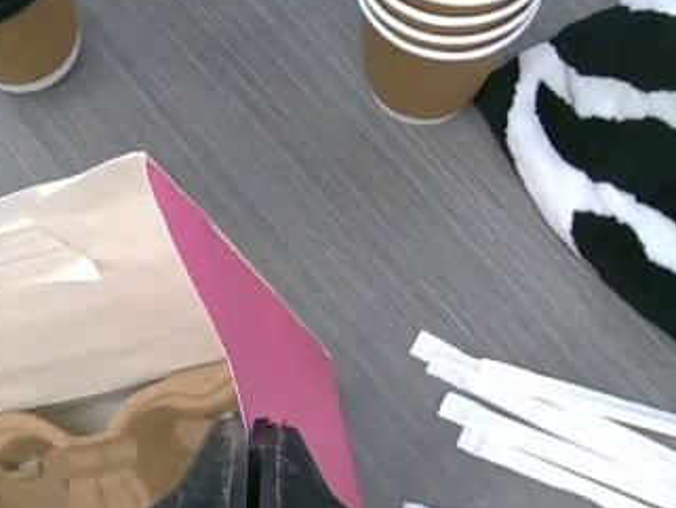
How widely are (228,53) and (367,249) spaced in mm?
143

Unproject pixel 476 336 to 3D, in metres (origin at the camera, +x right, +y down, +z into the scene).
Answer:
(0.073, 0.044, 0.444)

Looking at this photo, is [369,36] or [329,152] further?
[329,152]

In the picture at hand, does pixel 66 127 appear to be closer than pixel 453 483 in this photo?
No

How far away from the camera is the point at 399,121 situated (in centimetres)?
48.2

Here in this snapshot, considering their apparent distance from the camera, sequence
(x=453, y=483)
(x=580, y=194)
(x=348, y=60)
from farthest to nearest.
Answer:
1. (x=348, y=60)
2. (x=580, y=194)
3. (x=453, y=483)

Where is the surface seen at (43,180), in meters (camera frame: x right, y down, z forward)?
(-0.167, -0.042, 0.461)

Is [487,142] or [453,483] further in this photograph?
[487,142]

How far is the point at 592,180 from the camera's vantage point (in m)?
0.45

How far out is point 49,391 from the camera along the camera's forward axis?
1.134 ft

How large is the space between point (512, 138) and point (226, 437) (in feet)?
1.21

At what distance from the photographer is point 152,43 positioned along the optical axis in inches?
19.32

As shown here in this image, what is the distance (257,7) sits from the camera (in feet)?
1.64

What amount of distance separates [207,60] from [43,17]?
0.11m

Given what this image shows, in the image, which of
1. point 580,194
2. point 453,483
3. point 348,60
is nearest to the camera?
point 453,483

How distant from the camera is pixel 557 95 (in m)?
0.47

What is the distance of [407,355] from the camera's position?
43.9 centimetres

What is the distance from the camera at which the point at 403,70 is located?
419 mm

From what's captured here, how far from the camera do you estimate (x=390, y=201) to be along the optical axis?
46.6cm

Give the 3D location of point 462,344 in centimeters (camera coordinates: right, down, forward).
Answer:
(6.6, 4.9, 44.3)

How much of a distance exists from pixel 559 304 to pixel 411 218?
92mm

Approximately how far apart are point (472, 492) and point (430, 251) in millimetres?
130

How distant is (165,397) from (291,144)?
0.601 feet
